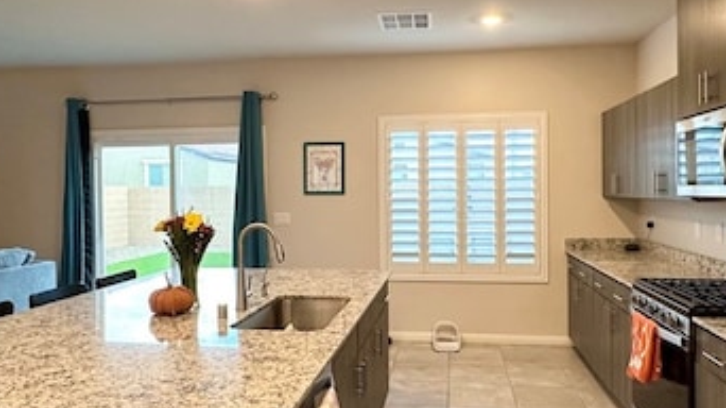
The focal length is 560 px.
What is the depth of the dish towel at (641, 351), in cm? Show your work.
Opposite edges: (647, 317), (641, 383)
Actual size ≈ 31.5 cm
Apparent size = √((647 - 641)² + (383 - 317)²) = 66 px
Depth = focal length · actual size / apparent size = 560 · 31.5 / 66 = 267.3 cm
